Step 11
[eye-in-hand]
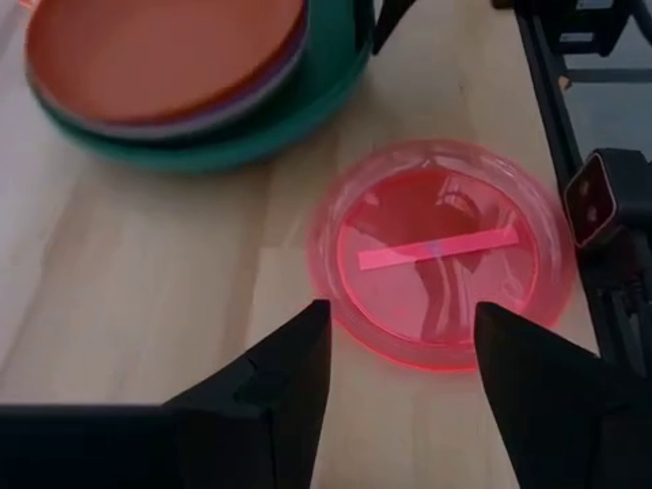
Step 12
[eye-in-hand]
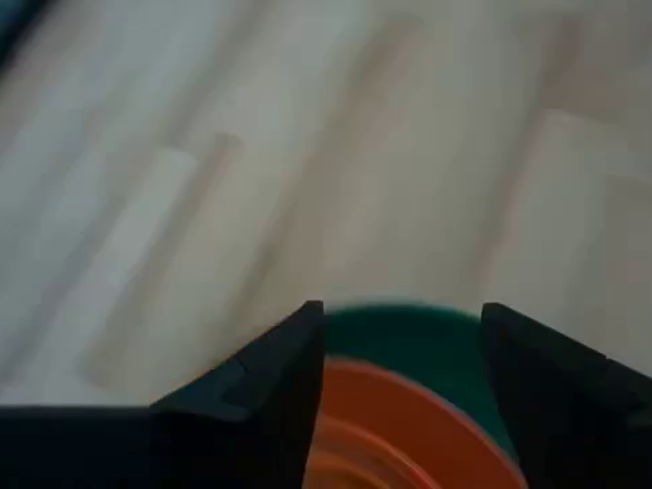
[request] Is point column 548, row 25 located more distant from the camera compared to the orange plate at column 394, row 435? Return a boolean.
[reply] true
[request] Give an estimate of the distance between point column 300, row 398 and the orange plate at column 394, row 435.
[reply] The distance of point column 300, row 398 from the orange plate at column 394, row 435 is about 162 millimeters.
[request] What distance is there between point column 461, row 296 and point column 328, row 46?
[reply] The distance from point column 461, row 296 to point column 328, row 46 is 208 millimeters.
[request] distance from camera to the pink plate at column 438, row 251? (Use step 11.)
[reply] The pink plate at column 438, row 251 sits 268 millimeters from the camera.
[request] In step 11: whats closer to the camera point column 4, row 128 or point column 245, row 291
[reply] Checking point column 4, row 128 against point column 245, row 291, the one with less depth is point column 245, row 291.
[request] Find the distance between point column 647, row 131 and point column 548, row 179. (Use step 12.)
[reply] Point column 548, row 179 lies at a distance from point column 647, row 131 of about 60 millimeters.
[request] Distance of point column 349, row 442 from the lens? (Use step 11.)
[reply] The distance between the lens and point column 349, row 442 is 222 millimeters.
